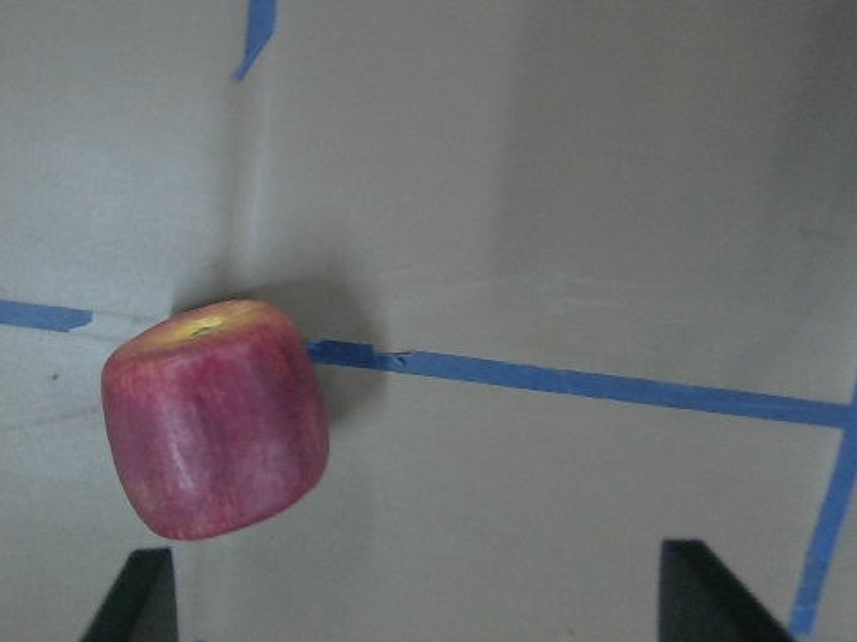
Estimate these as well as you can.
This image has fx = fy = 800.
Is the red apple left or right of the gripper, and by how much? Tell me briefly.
I'd say 5.5 centimetres left.
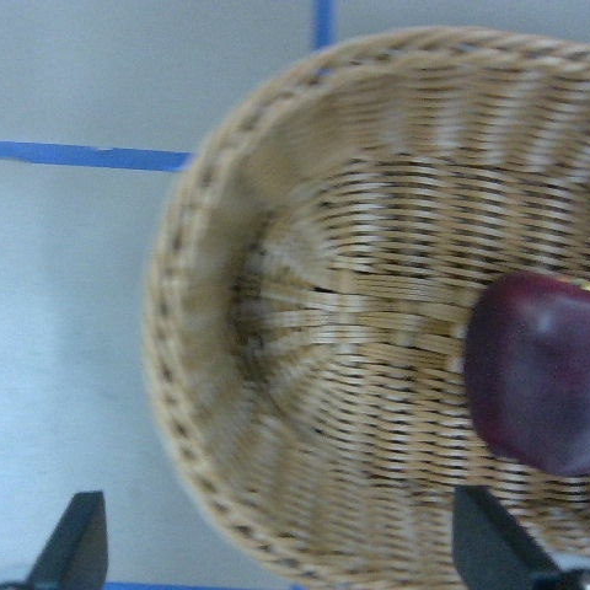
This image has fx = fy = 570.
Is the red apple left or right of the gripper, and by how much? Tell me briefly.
I'd say 11.8 centimetres right.
